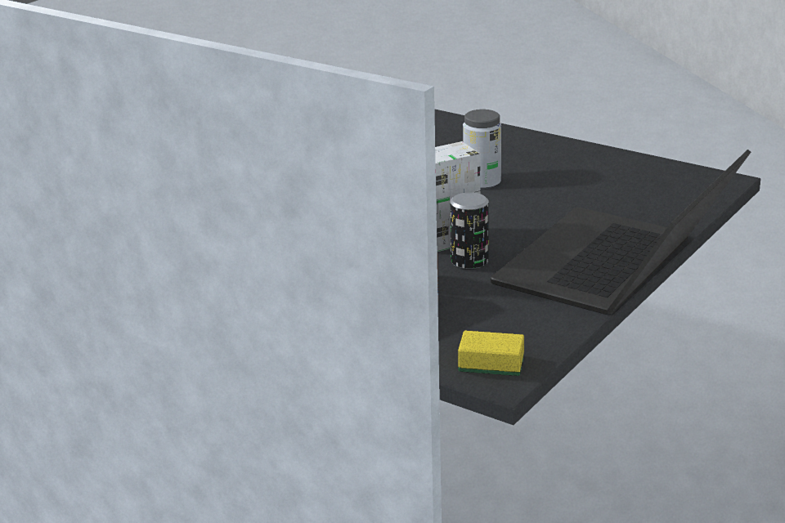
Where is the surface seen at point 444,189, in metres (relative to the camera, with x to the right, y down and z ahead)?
(0.091, -0.126, 2.340)

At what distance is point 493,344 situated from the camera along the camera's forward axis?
2.021 meters

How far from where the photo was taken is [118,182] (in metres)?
1.879

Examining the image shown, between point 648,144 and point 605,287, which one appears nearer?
point 605,287

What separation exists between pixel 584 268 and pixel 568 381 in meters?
1.455

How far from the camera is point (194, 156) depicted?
1.767 m

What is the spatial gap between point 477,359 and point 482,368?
17 millimetres

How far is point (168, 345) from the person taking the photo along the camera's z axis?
1.961 meters

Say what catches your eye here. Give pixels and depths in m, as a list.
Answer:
- sponge [491, 353]: 2.002 m
- can [469, 230]: 2.285 m

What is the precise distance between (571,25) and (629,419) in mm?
3472

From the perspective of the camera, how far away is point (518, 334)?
204.5cm

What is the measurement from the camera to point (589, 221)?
8.050ft

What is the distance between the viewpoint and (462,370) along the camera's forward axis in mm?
2025

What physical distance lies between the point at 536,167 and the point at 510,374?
80.2 centimetres

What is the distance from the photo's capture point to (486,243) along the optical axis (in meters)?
2.316

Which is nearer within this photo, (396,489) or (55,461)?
(396,489)

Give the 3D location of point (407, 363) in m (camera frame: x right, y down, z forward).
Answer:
(0.019, 0.129, 1.690)

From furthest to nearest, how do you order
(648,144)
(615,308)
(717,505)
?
(648,144) → (717,505) → (615,308)
